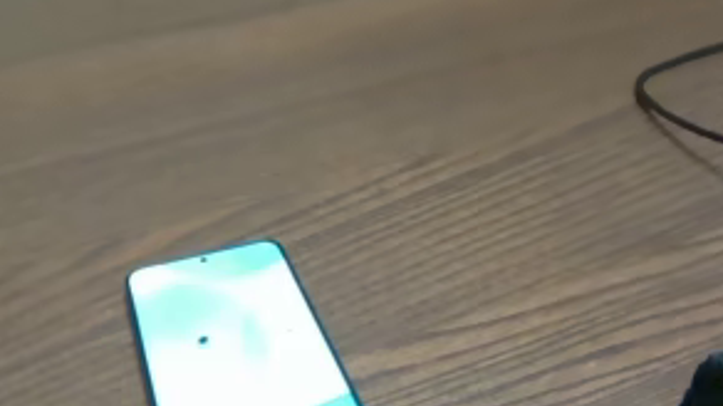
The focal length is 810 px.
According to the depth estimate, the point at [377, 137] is 49 centimeters from the camera.
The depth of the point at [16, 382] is 32 centimeters.
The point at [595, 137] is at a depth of 49 centimeters.
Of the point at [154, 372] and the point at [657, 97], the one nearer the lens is the point at [154, 372].
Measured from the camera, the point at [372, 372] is 33 centimeters away.
